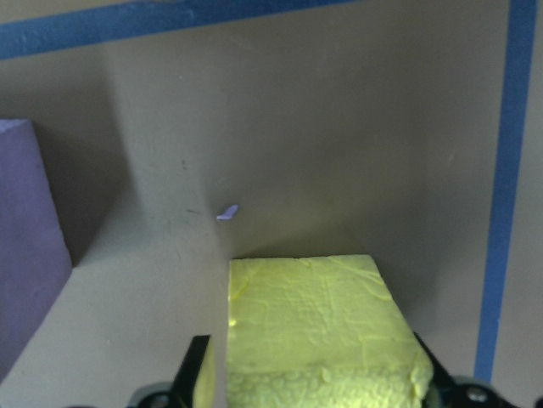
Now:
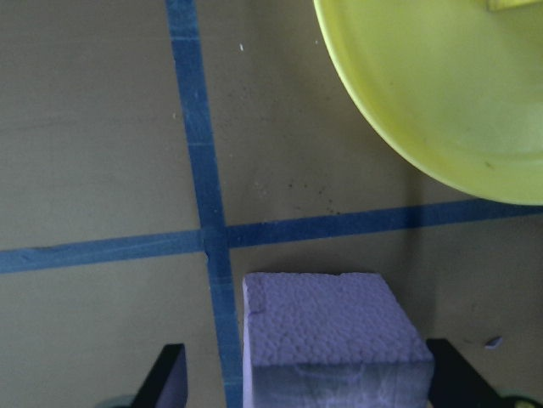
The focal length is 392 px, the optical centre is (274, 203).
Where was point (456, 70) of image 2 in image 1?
out of view
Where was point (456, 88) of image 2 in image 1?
out of view
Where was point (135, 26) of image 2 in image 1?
out of view
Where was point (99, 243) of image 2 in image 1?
out of view
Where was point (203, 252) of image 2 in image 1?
out of view
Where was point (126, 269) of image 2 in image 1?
out of view
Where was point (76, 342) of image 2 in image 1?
out of view
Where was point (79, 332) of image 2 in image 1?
out of view
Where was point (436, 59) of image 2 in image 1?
out of view
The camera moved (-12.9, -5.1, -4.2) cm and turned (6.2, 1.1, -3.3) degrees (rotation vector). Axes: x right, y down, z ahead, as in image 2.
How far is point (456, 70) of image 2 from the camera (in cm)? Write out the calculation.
Match in image 1: out of view, so can't triangulate
Depth by eye ≈ 14.9 cm
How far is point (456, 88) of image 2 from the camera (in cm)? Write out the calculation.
Match in image 1: out of view, so can't triangulate
Depth by eye ≈ 15.1 cm
